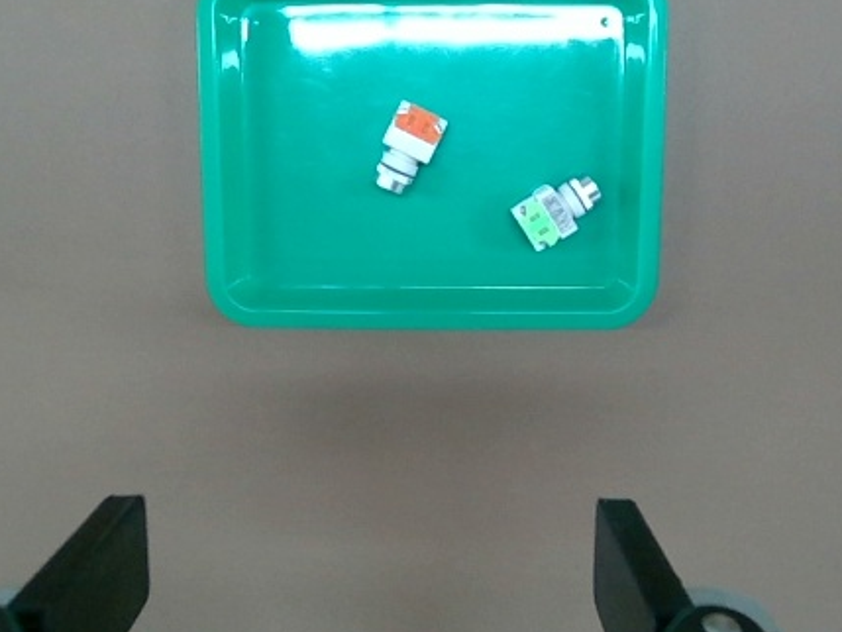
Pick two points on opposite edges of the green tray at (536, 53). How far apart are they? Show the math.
True span ≈ 32.9 cm
Edge pixels: (203, 145), (662, 145)
Span in the image = 662 − 203 = 459 px
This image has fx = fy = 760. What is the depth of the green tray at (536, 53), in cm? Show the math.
Depth = focal length × true span / span in the image = 760 × 32.9 / 459 = 54.5 cm
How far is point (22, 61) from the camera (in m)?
0.571
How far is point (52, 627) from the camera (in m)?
0.114
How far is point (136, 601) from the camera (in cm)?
14.7
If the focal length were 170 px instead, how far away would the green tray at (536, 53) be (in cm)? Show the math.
Depth = focal length × true span / span in the image = 170 × 32.9 / 459 = 12.2 cm
